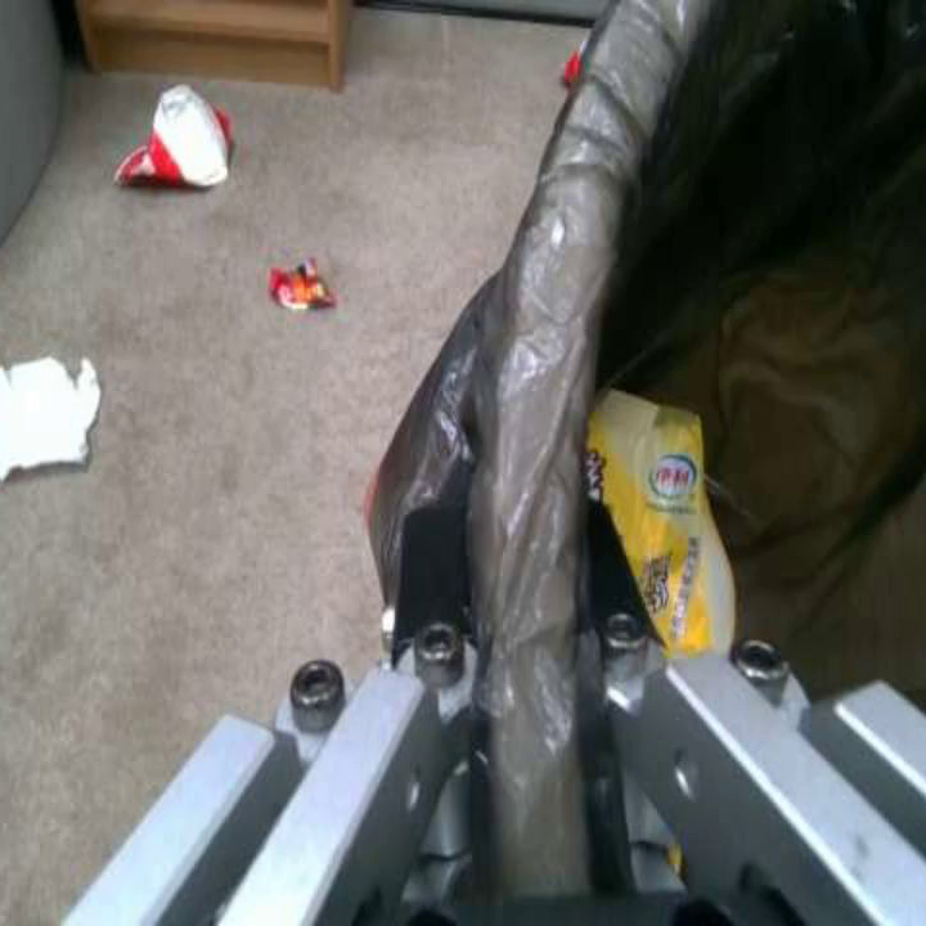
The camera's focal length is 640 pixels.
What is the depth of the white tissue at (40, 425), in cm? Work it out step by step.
Physical size ≈ 9.3 cm
Opposite edges: (28, 361), (48, 467)
Size in the image = √((48 − 28)² + (467 − 361)²) = 108 px
Depth = focal length × physical size / size in the image = 640 × 9.3 / 108 = 55.1 cm
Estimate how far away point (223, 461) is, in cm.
57.7
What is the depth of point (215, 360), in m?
0.645
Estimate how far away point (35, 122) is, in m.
0.752
